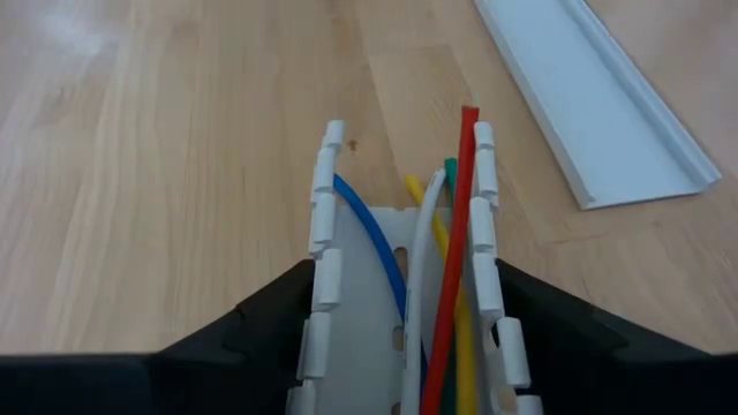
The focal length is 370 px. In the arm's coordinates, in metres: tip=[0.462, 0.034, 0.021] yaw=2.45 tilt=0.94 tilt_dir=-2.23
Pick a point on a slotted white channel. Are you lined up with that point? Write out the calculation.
Slotted white channel: pixel (329, 288)
Going straight down, the gripper lands at: (405, 291)
Offset right in the picture ≈ -0.018 m
Offset up in the picture ≈ -0.012 m
Picture right, in the arm's axes = (cos(yaw), sin(yaw)) = (cos(2.45), sin(2.45)) = (-0.770, 0.638)
Picture up, in the arm's axes = (-sin(yaw), cos(yaw)) = (-0.638, -0.770)
Move = offset right * picture right + offset up * picture up = -0.018 * (-0.770, 0.638) + (-0.012) * (-0.638, -0.770) = (0.022, -0.002) m
New position = tip + move = (0.462, 0.034) + (0.022, -0.002) = (0.484, 0.032) m
Length of the move = sqrt(0.022^2 + (-0.002)^2) = 0.022 m
Lined up (within 0.02 m)? 0.022 >= 0.02, so no
